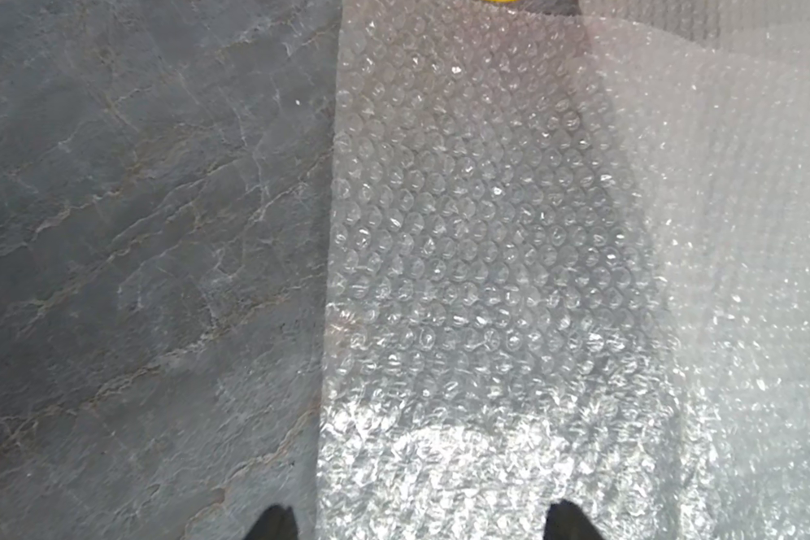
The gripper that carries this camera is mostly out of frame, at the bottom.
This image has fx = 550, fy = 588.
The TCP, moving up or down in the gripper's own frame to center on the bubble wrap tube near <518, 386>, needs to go 8.0 centimetres down.
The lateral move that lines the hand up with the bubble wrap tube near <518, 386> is 4.3 centimetres right.
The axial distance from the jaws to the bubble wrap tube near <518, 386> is 11.8 centimetres.
